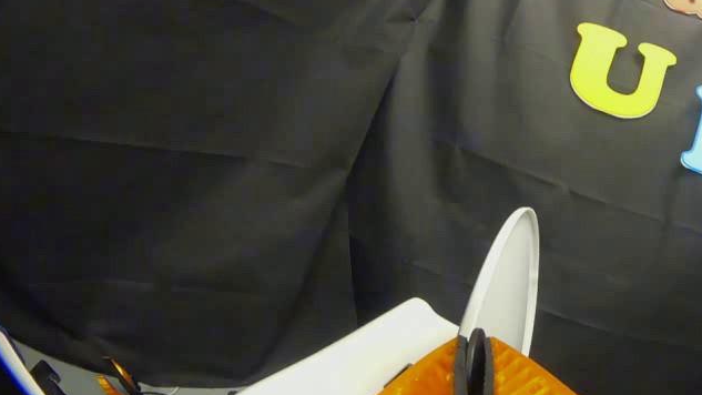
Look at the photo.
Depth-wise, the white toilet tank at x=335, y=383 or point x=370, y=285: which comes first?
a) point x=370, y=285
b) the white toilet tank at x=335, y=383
b
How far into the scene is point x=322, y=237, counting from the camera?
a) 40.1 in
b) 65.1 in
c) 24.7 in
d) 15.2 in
a
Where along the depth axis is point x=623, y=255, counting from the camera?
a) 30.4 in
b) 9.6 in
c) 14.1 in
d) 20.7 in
a
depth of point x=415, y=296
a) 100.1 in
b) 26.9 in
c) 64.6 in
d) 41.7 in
d
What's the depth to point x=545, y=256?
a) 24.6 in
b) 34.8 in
b
